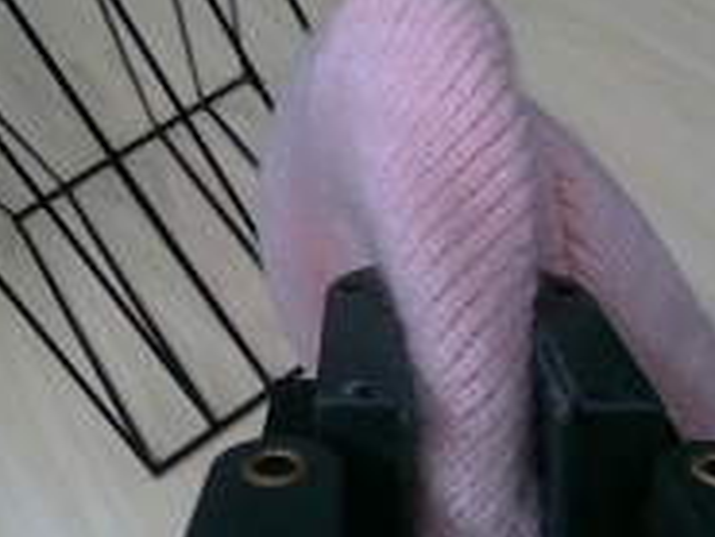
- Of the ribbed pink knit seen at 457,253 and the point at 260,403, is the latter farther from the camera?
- yes
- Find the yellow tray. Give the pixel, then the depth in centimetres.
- I can't tell, because I don't see any yellow tray.
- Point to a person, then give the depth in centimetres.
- No person in view, so I can't say.
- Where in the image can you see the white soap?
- I don't see any white soap in this image.
